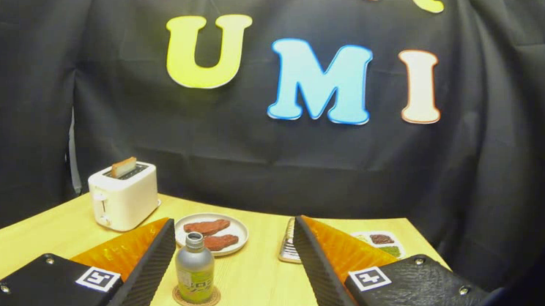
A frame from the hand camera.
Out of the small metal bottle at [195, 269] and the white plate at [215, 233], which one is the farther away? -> the white plate
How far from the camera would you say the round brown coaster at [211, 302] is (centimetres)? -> 34.0 cm
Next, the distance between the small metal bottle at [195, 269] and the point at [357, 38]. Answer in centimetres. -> 81.4 cm
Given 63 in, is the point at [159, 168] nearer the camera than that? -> yes
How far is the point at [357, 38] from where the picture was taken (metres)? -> 0.668 m
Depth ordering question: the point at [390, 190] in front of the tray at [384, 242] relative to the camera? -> no
